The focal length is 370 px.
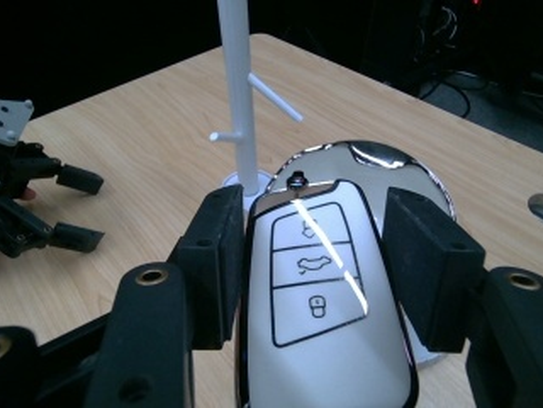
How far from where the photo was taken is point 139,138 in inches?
18.31

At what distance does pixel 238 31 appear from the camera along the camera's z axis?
257 millimetres

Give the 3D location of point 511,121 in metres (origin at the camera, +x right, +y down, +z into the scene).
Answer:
(1.060, -0.364, 1.581)

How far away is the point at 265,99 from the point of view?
20.41 inches

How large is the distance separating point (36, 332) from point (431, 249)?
322mm

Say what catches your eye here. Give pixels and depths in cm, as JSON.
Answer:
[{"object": "silver car key fob", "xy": [316, 298], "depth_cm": 9.0}]

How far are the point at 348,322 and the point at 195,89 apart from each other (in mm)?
514

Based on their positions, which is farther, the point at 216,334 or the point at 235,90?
the point at 235,90

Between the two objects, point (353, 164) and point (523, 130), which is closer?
point (353, 164)

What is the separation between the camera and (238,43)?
10.31 inches

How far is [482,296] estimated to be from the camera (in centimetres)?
7.0

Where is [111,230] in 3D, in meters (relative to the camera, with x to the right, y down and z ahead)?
(-0.156, 0.026, 0.364)

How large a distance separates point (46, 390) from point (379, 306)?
6.8 cm

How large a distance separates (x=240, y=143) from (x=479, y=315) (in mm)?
273

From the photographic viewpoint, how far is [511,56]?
1494 millimetres

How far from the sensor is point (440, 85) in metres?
1.796

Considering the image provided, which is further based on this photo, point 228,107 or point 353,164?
point 228,107

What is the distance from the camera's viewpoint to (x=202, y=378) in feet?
0.867
